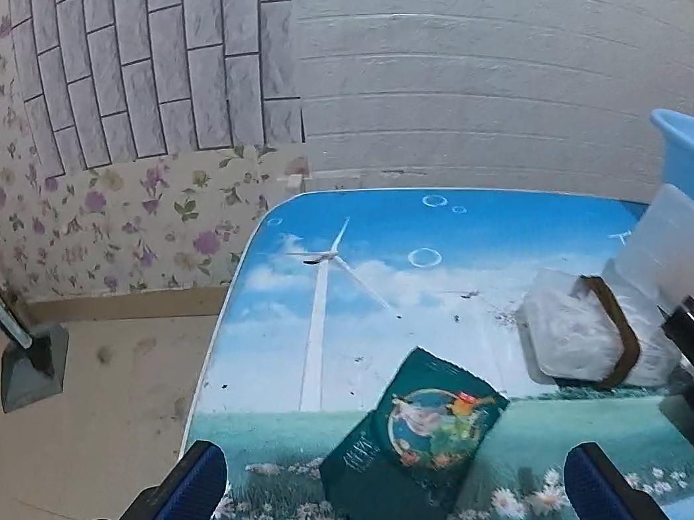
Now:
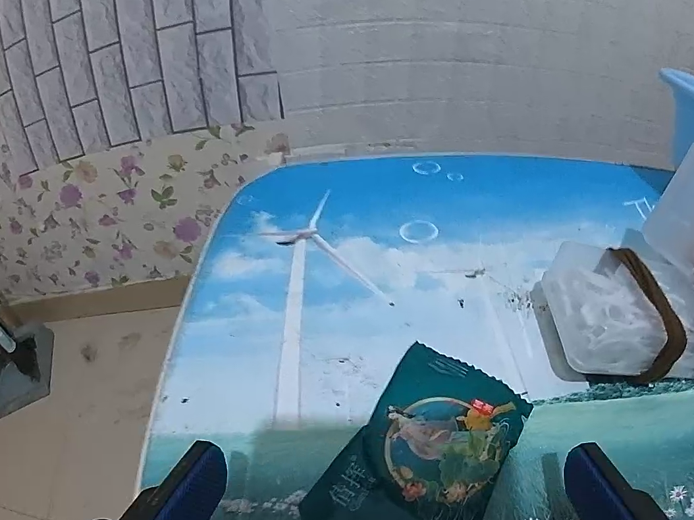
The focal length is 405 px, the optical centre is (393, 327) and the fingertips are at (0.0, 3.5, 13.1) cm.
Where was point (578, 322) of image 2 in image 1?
[548, 335]
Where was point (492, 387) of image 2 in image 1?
[477, 384]
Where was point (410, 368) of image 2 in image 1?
[411, 367]
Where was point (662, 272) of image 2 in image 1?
[628, 296]
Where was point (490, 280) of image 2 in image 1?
[481, 300]
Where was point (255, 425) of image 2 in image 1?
[283, 406]
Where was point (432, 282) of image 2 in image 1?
[433, 300]
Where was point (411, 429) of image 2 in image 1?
[409, 412]
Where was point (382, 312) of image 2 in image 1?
[391, 322]
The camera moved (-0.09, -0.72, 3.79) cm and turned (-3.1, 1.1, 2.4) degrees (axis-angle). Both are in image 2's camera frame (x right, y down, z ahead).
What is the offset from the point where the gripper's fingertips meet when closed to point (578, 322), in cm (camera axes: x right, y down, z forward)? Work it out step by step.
Match in image 1: (548, 335)
Lens distortion: too large to triangulate
Depth by eye ~ 13.6 cm
Right of the camera ~ 6.7 cm
Down from the camera ~ -0.2 cm
From the fingertips = (right, down, depth) - fingertips = (6.7, -0.2, 13.6) - (0.0, 3.5, 13.1) = (6.7, -3.7, 0.5) cm
Would the fingertips close on that exact spot? no
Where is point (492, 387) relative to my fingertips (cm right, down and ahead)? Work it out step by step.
Match in image 1: (477, 384)
Lens distortion: small
Without the rotation = (477, 384) rotated by (3.1, -1.1, -2.4) degrees = (470, 358)
Parallax in y = 358 - 387 = -29 px
Pixels from centre = 358 - 327 = 31 px
Depth = (focal length * move down - pixels from centre * move ahead) / parallax = (405 * (-0.72) - 31 * 3.79) / (-29) = (-291.6 - 117.49) / (-29) = -409.09 / (-29) = 14.1 cm
Right of the camera ~ 3.6 cm
Down from the camera ~ 2.1 cm
From the fingertips = (right, down, depth) - fingertips = (3.6, 2.1, 14.1) - (0.0, 3.5, 13.1) = (3.6, -1.4, 1.0) cm
Would the fingertips close on that exact spot? maybe
